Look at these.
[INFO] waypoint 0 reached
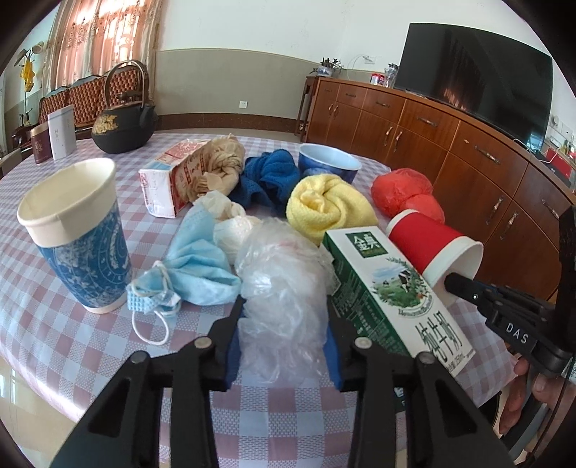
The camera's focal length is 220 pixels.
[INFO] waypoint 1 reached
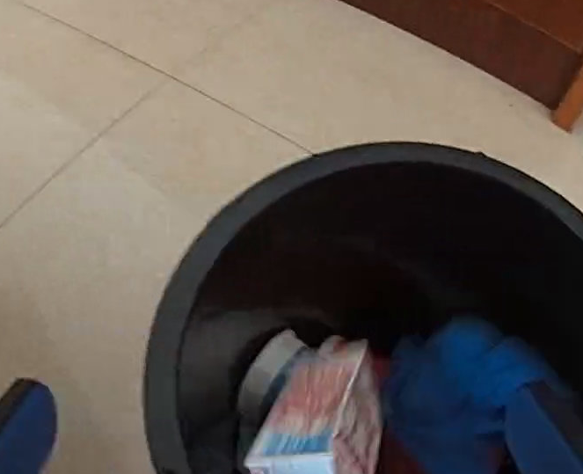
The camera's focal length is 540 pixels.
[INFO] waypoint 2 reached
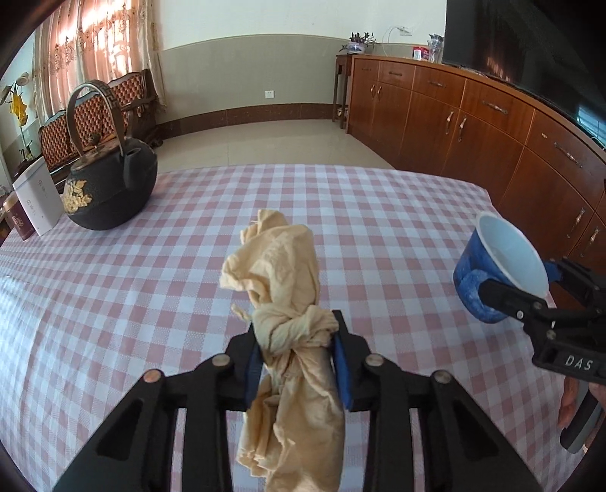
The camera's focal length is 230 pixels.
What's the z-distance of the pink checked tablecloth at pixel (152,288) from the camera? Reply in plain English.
I'd estimate 0.172 m.
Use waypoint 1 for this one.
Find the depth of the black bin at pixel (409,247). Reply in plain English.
Somewhere near 0.334 m.
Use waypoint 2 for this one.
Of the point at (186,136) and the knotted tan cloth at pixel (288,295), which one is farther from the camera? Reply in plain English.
The point at (186,136), I'd say.
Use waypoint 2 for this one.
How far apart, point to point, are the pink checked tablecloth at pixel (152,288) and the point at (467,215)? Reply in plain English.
They're about 0.374 m apart.
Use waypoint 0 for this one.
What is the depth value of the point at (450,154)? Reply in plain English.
Maybe 0.720 m.
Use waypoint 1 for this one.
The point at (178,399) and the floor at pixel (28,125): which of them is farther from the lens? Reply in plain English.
The floor at pixel (28,125) is the more distant one.
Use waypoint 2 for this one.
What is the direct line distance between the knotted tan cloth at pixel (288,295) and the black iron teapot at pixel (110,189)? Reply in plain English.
Somewhere around 0.230 m.
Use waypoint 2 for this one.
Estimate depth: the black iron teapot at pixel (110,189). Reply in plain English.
The depth is 0.182 m.
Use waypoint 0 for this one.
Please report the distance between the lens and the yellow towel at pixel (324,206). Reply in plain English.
It's about 0.172 m away.
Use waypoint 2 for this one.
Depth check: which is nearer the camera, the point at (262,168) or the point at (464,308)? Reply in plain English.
It looks like the point at (464,308) is nearer.
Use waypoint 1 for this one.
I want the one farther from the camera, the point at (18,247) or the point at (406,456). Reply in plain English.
The point at (18,247) is the more distant one.
